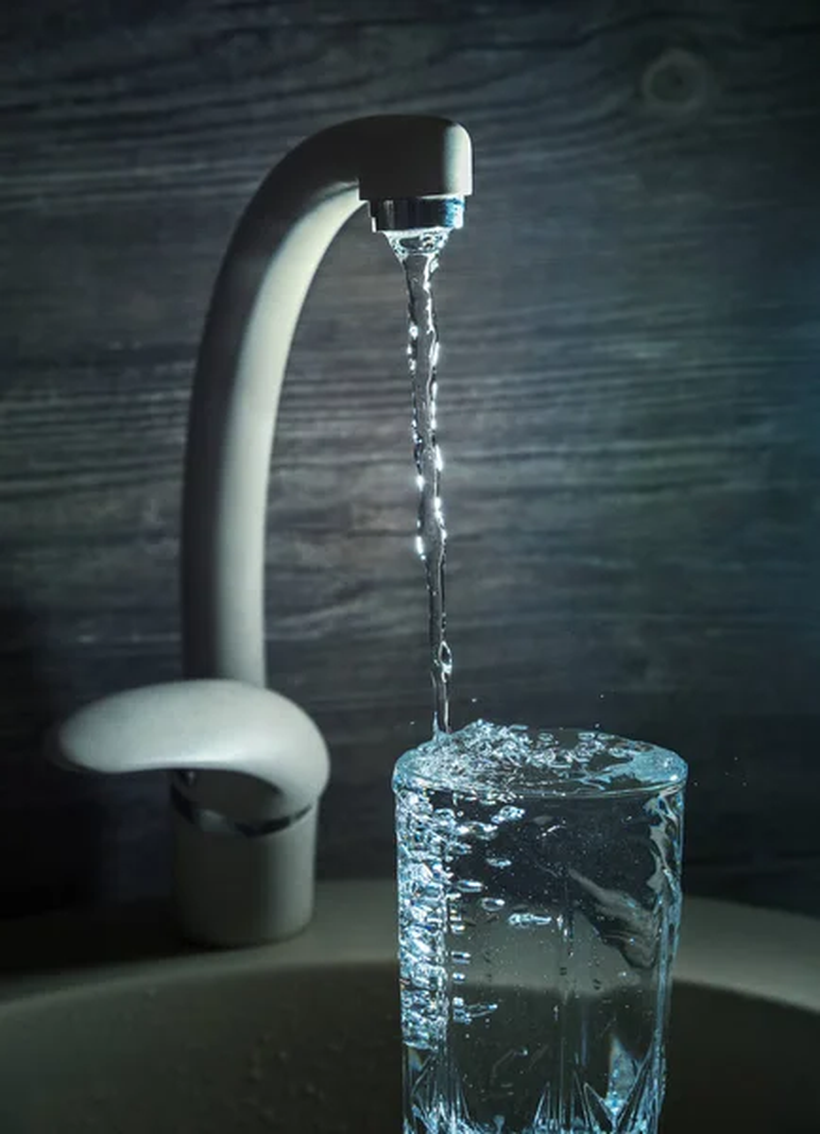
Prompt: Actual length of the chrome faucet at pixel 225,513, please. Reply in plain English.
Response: At full length, the chrome faucet at pixel 225,513 measures close to 10.5 in.

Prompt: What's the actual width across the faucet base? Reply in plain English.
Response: A grasp on the faucet base requires a jaw opening of about 1.8 in.

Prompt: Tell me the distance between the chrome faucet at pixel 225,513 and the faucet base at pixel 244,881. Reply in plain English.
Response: The chrome faucet at pixel 225,513 and the faucet base at pixel 244,881 sit about 4.9 in from each other.

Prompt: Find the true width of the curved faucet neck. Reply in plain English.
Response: The estimated width of the curved faucet neck is 1.1 in.

